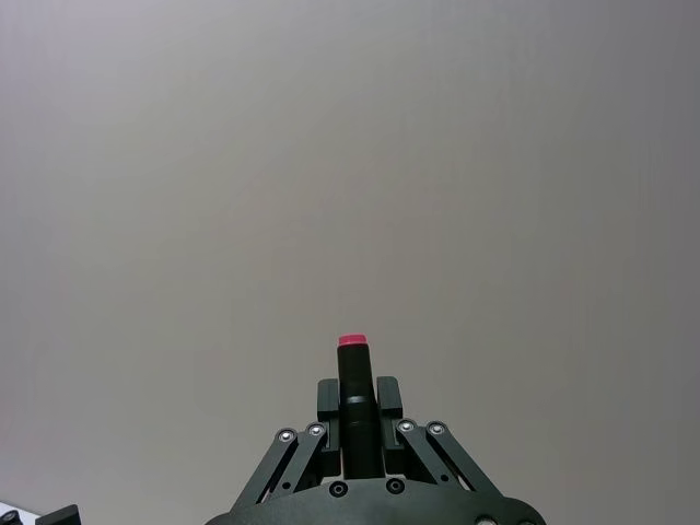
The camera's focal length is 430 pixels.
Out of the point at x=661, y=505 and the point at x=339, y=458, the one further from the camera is the point at x=661, y=505.
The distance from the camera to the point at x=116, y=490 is 17.9 in.
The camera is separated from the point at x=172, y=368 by 16.1 in.
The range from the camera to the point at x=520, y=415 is 11.0 in.
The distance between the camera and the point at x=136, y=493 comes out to 17.4 in.
